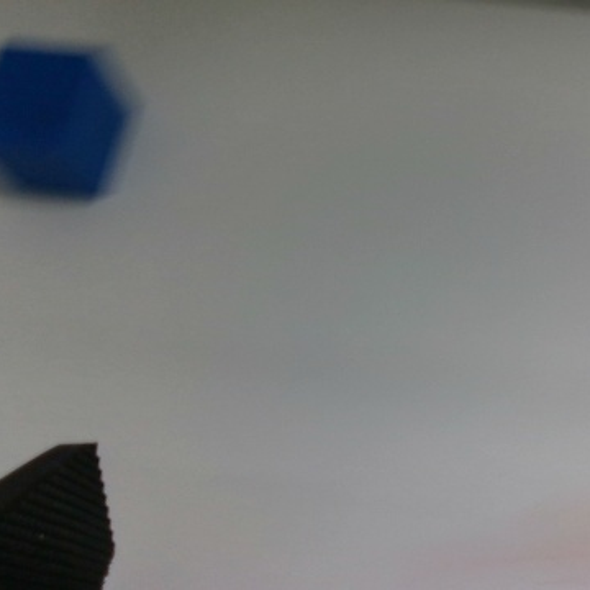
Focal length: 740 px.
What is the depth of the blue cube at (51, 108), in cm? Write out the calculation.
Real size ≈ 7.3 cm
Edge pixels: (26, 190), (70, 49)
Size in pixels = √((70 - 26)² + (190 - 49)²) = 148 px
Depth = focal length × real size / size in pixels = 740 × 7.3 / 148 = 36.5 cm
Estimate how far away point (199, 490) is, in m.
0.329
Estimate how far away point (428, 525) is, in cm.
32.3
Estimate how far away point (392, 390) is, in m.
0.340
